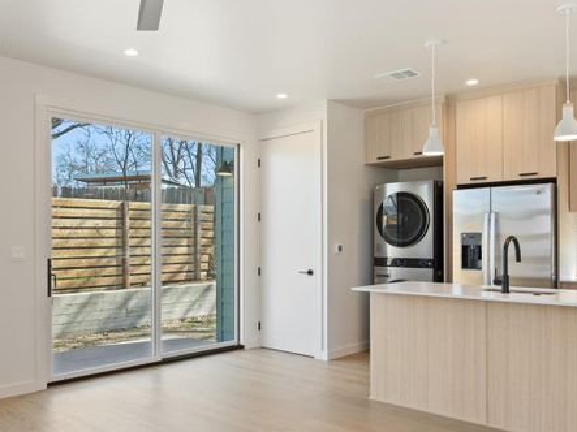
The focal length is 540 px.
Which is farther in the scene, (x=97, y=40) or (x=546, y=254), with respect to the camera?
(x=546, y=254)

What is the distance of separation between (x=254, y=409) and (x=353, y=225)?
2.62m

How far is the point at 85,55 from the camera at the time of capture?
162 inches

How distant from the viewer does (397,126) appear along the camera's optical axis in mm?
5856

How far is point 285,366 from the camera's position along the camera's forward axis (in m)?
5.13

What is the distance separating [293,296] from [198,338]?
1.11 metres

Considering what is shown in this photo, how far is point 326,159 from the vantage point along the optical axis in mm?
5606

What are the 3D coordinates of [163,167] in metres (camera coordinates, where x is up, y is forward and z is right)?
(0.47, 5.27, -1.24)

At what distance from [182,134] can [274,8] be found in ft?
7.57

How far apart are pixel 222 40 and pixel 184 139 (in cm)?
177

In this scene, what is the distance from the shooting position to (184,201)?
547cm

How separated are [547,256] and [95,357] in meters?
4.08

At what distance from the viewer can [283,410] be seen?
3.80m

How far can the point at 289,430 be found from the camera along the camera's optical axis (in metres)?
3.41

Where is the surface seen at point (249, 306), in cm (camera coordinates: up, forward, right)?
(-101, 595, -45)

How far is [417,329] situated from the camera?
3879 millimetres

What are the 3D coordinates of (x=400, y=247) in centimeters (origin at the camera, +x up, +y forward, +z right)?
(-34, 578, 115)

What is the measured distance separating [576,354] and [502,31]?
2.17 m

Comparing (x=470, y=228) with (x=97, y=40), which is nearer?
(x=97, y=40)

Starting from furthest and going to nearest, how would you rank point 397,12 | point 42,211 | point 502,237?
1. point 502,237
2. point 42,211
3. point 397,12

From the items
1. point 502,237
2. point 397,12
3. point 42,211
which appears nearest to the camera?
point 397,12

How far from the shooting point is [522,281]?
5.01 m
